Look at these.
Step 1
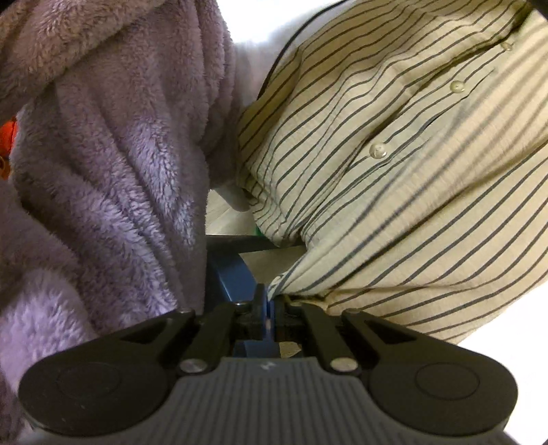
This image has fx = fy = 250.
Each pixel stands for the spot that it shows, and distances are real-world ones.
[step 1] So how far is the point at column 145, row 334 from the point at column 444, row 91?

~10.3 inches.

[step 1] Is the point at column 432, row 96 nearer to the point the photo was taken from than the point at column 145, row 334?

No.

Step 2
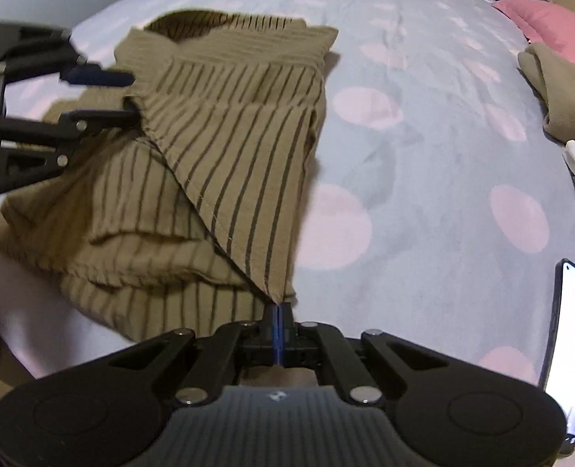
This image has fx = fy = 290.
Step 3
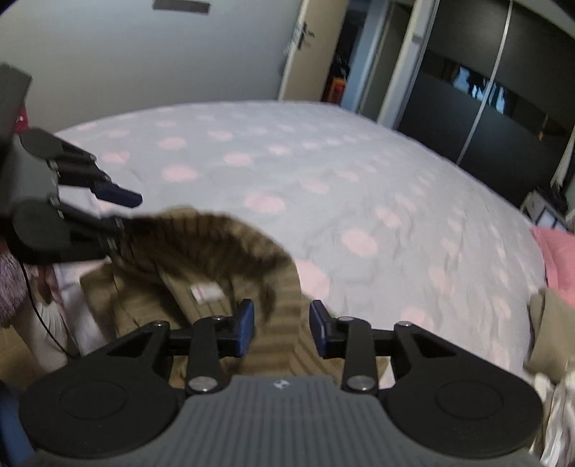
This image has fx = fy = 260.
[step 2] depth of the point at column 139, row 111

~8.7 inches.

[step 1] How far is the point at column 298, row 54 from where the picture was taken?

~8.7 inches.

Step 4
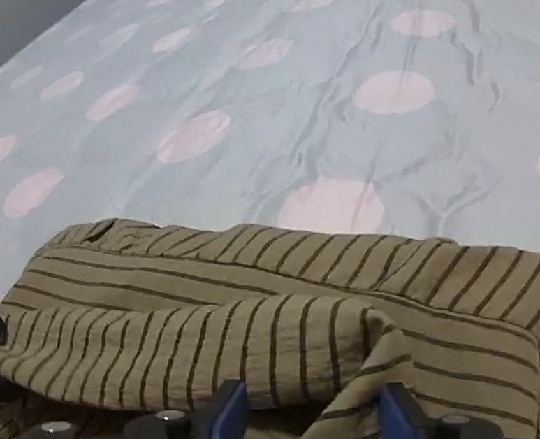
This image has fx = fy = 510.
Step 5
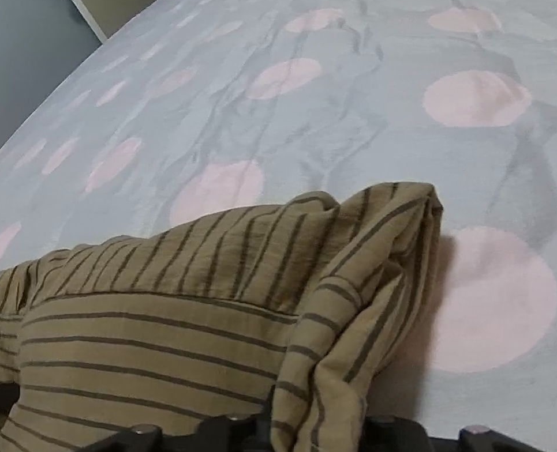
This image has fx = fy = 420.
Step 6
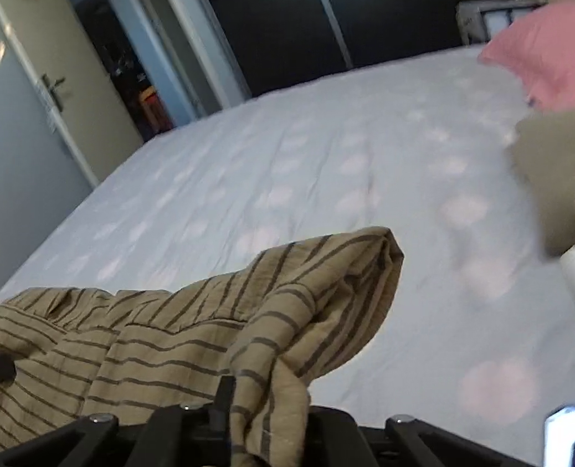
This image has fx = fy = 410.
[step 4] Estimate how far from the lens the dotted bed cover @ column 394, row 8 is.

~22.7 inches.

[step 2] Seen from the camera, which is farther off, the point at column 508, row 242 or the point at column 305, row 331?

The point at column 508, row 242.

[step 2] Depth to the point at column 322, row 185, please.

~8.8 inches.

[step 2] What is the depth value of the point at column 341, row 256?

~7.8 inches.

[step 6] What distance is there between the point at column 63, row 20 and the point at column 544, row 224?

~114.3 inches.

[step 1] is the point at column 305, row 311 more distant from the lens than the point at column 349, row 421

Yes.

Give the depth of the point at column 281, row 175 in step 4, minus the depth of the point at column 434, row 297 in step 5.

8.8 inches.

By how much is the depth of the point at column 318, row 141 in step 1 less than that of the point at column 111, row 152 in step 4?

11.6 inches.

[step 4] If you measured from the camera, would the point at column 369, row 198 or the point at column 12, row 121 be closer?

The point at column 369, row 198.

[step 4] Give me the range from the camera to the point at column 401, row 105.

~16.5 inches.

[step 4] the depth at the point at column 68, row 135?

~22.3 inches.

